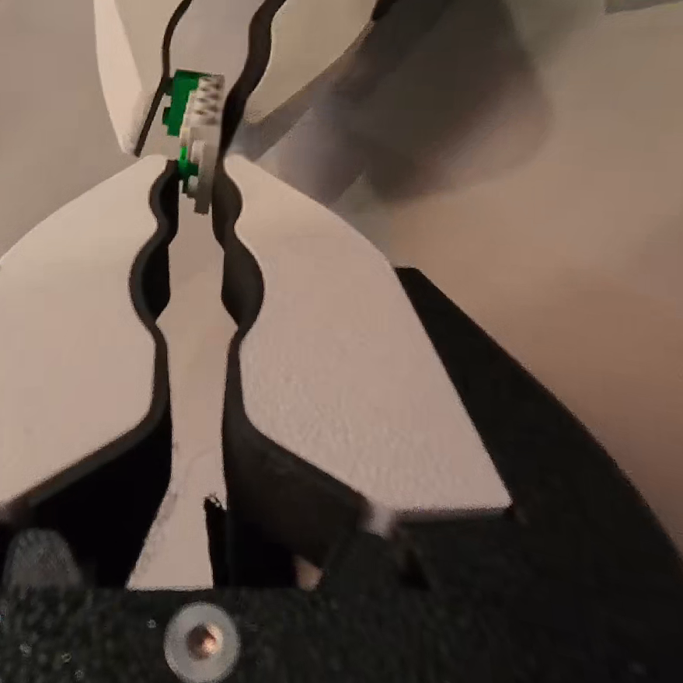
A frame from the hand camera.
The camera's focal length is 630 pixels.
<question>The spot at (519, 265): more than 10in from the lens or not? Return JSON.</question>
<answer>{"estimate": false}</answer>
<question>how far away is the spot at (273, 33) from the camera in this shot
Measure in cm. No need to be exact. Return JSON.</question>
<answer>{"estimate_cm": 14}</answer>
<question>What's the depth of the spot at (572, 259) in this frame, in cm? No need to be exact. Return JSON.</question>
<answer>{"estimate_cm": 16}</answer>
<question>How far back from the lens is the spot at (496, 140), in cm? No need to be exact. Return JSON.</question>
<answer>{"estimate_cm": 18}</answer>
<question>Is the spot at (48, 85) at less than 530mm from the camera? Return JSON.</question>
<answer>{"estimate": true}</answer>
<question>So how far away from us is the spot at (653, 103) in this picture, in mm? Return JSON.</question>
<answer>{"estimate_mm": 165}</answer>
